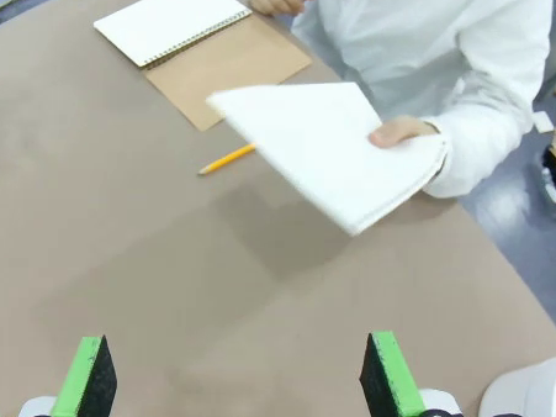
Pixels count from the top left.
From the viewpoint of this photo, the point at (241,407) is 0.414 m away.
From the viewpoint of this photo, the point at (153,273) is 0.465 m away.
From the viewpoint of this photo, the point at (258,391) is 0.424 m away.
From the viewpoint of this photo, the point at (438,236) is 0.532 m away.
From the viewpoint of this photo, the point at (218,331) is 0.447 m away.
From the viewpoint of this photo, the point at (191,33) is 0.627 m away.
